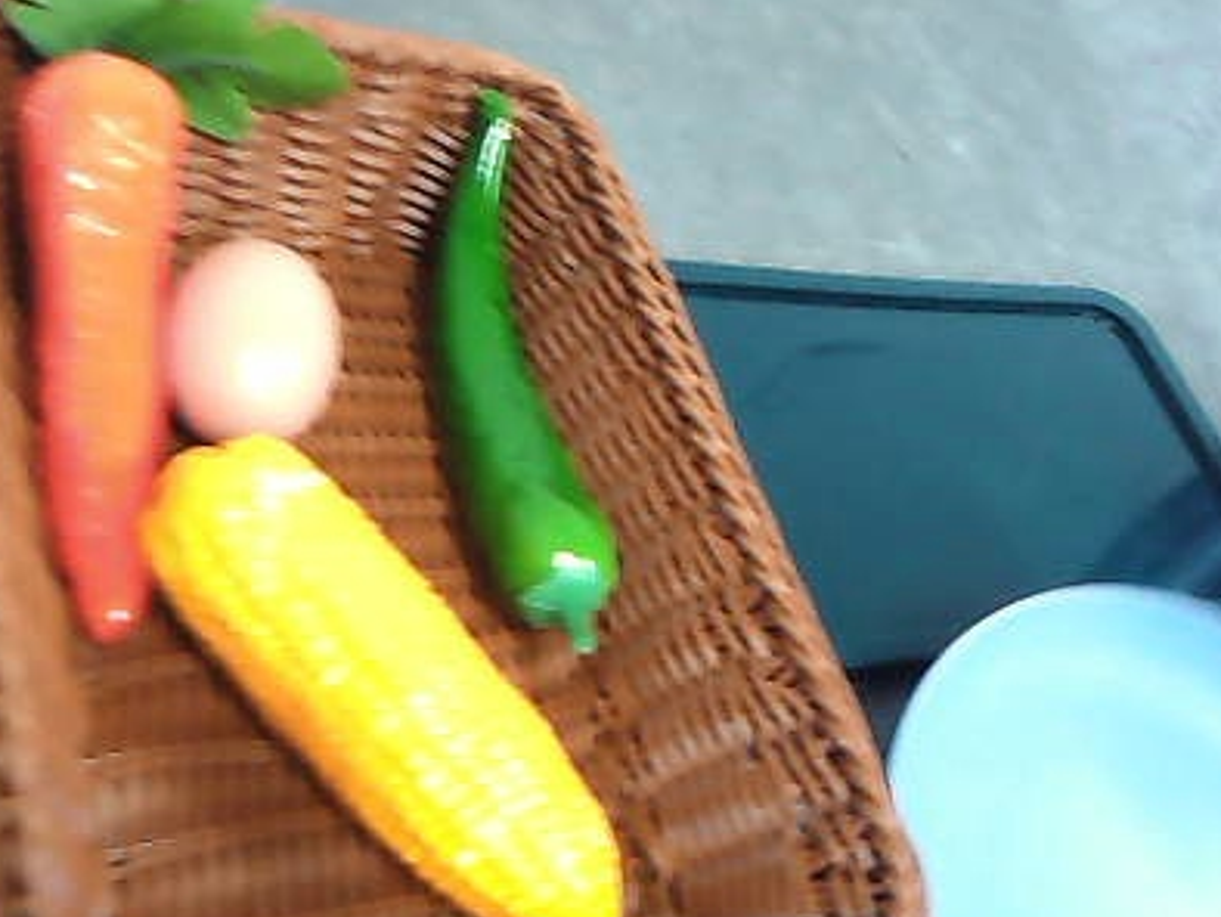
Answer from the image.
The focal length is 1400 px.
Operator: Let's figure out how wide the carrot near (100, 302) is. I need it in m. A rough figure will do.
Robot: 0.03 m wide.
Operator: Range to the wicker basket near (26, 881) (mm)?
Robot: Approximately 238 mm.
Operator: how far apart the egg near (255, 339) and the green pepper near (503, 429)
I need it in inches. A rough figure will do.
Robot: Around 3 in, point to point.
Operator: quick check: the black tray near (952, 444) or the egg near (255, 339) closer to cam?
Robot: The egg is nearer.
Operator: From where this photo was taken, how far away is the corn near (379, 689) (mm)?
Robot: Estimated at 296 mm.
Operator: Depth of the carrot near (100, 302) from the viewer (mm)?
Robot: 325 mm, roughly.
